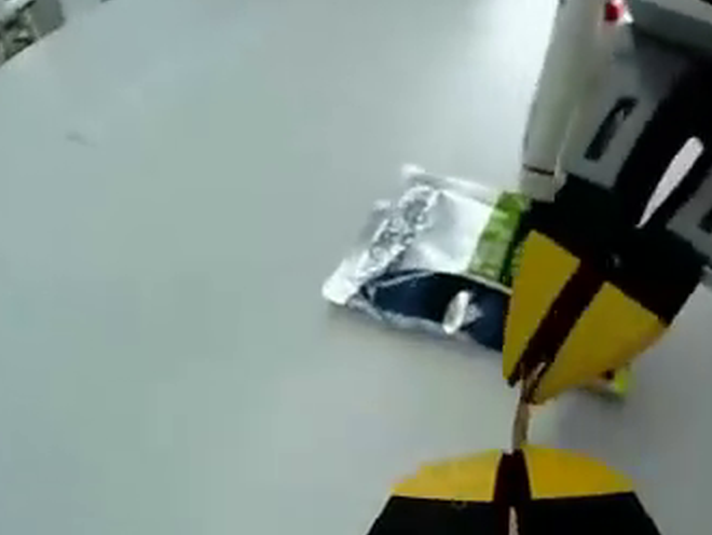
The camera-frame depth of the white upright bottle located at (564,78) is one hundred ninety-eight millimetres.
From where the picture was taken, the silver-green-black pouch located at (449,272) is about two hundred thirty-eight millimetres away.
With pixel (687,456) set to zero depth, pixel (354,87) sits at two hundred thirty millimetres.
